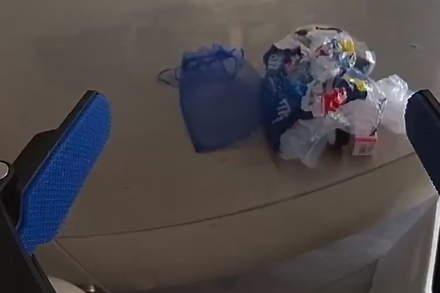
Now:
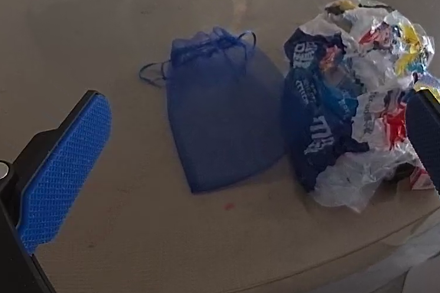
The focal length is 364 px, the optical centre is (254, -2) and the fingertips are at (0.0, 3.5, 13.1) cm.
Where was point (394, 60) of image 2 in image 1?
[335, 61]
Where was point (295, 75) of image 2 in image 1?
[268, 74]
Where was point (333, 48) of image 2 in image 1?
[295, 56]
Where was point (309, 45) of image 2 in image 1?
[279, 55]
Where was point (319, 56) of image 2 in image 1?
[285, 62]
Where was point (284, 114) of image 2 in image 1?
[261, 101]
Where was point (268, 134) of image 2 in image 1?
[249, 115]
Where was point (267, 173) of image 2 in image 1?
[248, 139]
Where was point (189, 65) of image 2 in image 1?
[195, 70]
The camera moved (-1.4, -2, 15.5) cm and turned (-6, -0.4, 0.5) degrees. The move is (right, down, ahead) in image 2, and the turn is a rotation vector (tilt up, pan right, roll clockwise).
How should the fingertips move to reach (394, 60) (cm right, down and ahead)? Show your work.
Match in image 1: (335, 61)
Lens distortion: too large to triangulate
Depth ~ 27.6 cm
Right of the camera ~ 11.3 cm
Down from the camera ~ 5.0 cm
From the fingertips = (right, down, depth) - fingertips = (11.3, 5.0, 27.6) - (0.0, 3.5, 13.1) = (11.3, 1.5, 14.5) cm
Between the fingers? no
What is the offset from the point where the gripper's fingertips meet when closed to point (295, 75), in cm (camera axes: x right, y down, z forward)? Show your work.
Match in image 1: (268, 74)
Lens distortion: small
Without the rotation = (268, 74) rotated by (6, 0.4, -0.5) degrees = (271, 35)
Disparity in y = 35 - 75 = -40 px
Pixels from centre = 35 - (-2) = 37 px
Depth = (focal length * move down - pixels from centre * move ahead) / disparity = (364 * (-2) - 37 * 15.5) / (-40) = (-728 - 573.5) / (-40) = -1301.5 / (-40) = 32.5 cm
Right of the camera = (x - centre x) * depth / focal length = (295 - 254) * 32.5 / 364 = 3.7 cm
Down from the camera = (y - centre y) * depth / focal length = (75 - (-2)) * 32.5 / 364 = 6.9 cm
From the fingertips = (right, down, depth) - fingertips = (3.7, 6.9, 32.5) - (0.0, 3.5, 13.1) = (3.7, 3.4, 19.4) cm
Between the fingers? no
